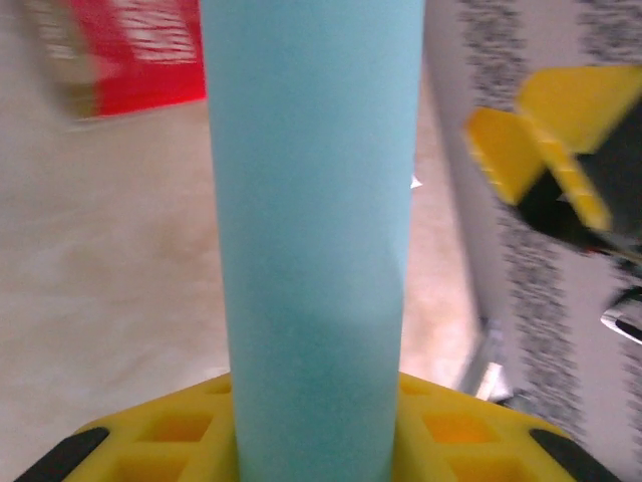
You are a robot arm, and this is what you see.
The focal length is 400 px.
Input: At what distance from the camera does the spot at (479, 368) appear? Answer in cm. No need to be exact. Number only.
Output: 59
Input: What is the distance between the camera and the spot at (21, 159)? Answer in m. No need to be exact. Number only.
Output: 0.16
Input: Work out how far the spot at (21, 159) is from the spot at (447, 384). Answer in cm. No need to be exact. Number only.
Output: 49
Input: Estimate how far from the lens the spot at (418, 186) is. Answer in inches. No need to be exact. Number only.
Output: 19
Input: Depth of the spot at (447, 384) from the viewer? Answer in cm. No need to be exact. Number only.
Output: 49
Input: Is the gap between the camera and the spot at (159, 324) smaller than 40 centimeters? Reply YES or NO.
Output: YES
